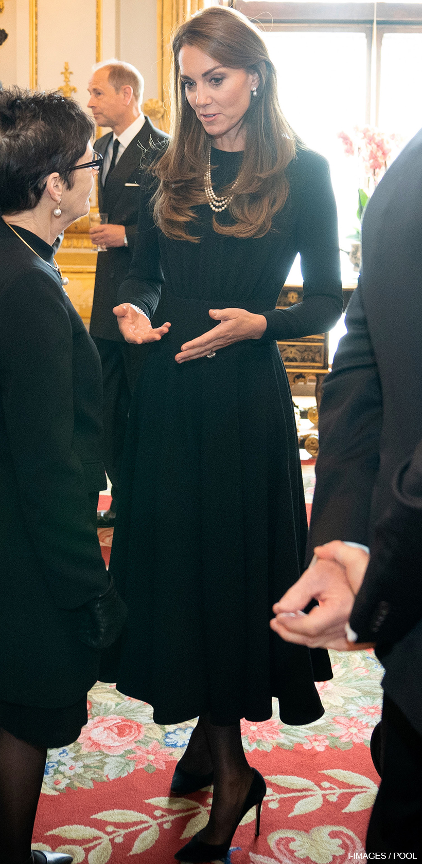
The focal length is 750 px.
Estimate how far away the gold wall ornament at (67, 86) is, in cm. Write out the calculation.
Opposite edges: (68, 62), (61, 94)
Real size ~ 26.4 cm
Apparent size = sqrt((68 - 61)**2 + (94 - 62)**2) = 33 px
Depth = focal length * real size / apparent size = 750 * 26.4 / 33 = 600.0 cm
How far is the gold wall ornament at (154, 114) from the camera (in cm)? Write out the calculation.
Opposite edges: (149, 98), (157, 127)
Real size ~ 23.1 cm
Apparent size = sqrt((157 - 149)**2 + (127 - 98)**2) = 30 px
Depth = focal length * real size / apparent size = 750 * 23.1 / 30 = 577.5 cm
